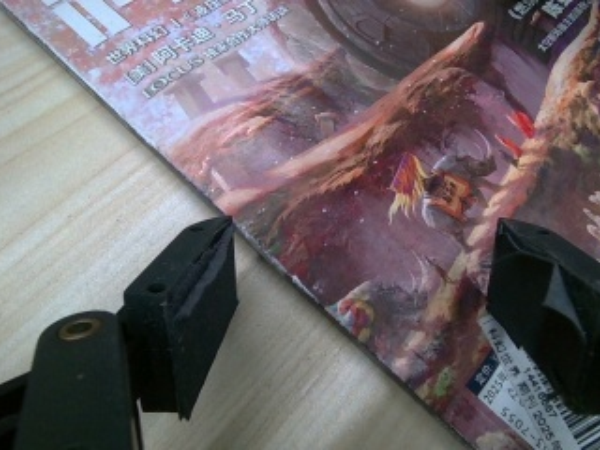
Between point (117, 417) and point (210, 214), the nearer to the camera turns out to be point (117, 417).
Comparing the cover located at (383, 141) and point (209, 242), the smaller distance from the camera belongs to point (209, 242).
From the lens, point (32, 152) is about 0.123 meters away.
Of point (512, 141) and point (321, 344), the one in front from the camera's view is point (321, 344).
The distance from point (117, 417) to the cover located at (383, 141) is 0.101 meters.
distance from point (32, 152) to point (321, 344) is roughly 0.100 meters
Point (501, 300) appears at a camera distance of 0.088 meters.
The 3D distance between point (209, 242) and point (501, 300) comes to 0.064 meters.
